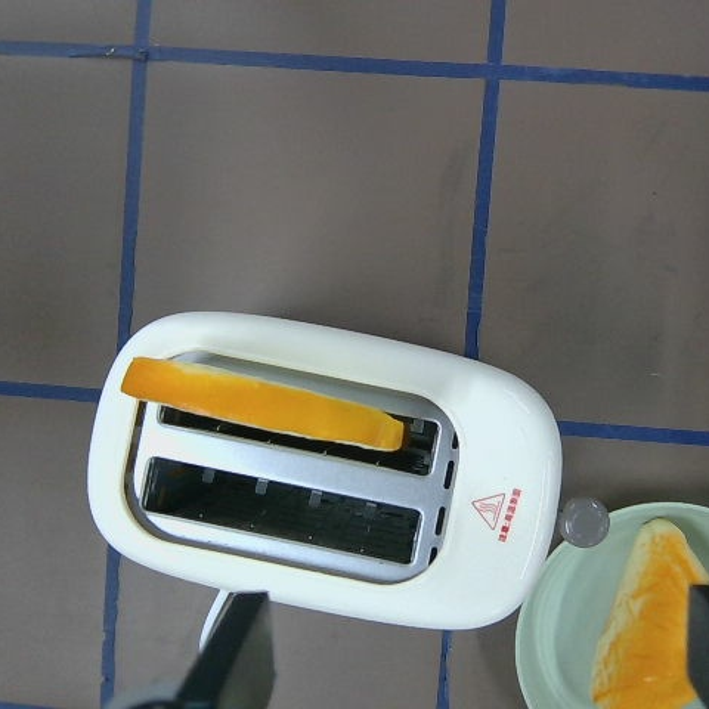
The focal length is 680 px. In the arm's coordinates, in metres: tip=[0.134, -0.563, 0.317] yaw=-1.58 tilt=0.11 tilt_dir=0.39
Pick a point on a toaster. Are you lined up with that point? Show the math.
Toaster: at (429, 532)
Going straight down, the gripper lands at: (466, 484)
Offset right in the picture: about -0.018 m
Offset up in the picture: about -0.022 m
Picture right, in the arm's axes = (cos(yaw), sin(yaw)) = (cos(-1.58), sin(-1.58)) = (-0.009, -1.000)
Picture up, in the arm's axes = (-sin(yaw), cos(yaw)) = (1.000, -0.009)
Move = offset right * picture right + offset up * picture up = -0.018 * (-0.009, -1.000) + (-0.022) * (1.000, -0.009) = (-0.022, 0.018) m
Target = tip + move = (0.134, -0.563) + (-0.022, 0.018) = (0.112, -0.545) m
Length of the move = sqrt((-0.022)^2 + 0.018^2) = 0.028 m
Lined up (within 0.02 m)? 0.028 >= 0.02, so no
